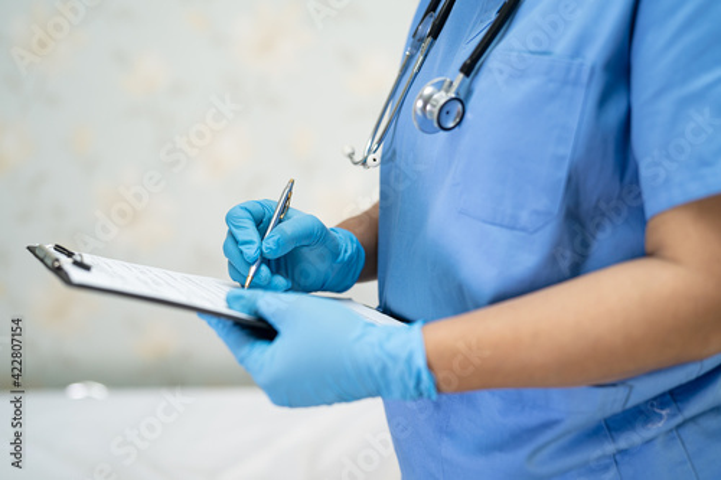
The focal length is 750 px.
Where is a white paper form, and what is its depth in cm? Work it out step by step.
Position in the image: (163, 286)
Edge pixels: (28, 248), (403, 323)
Span in the image = sqrt((403 - 28)**2 + (323 - 248)**2) = 382 px
Actual span ~ 29.6 cm
Depth = focal length * actual span / span in the image = 750 * 29.6 / 382 = 58.1 cm
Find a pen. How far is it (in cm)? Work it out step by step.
Position in the image: (273, 225)
Edge pixels: (245, 287), (293, 180)
Span in the image = sqrt((293 - 245)**2 + (287 - 180)**2) = 117 px
Actual span ~ 12.2 cm
Depth = focal length * actual span / span in the image = 750 * 12.2 / 117 = 78.2 cm
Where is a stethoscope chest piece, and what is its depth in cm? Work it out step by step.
Position in the image: (437, 107)
Edge pixels: (424, 131), (452, 81)
Span in the image = sqrt((452 - 424)**2 + (131 - 81)**2) = 57 px
Actual span ~ 4.6 cm
Depth = focal length * actual span / span in the image = 750 * 4.6 / 57 = 60.5 cm
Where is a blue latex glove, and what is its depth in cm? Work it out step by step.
Position in the image: (323, 350)
Edge pixels: (202, 316), (433, 379)
Span in the image = sqrt((433 - 202)**2 + (379 - 316)**2) = 239 px
Actual span ~ 18.6 cm
Depth = focal length * actual span / span in the image = 750 * 18.6 / 239 = 58.4 cm
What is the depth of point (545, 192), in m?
0.585
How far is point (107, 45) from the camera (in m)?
1.156
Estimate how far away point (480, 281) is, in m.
0.610
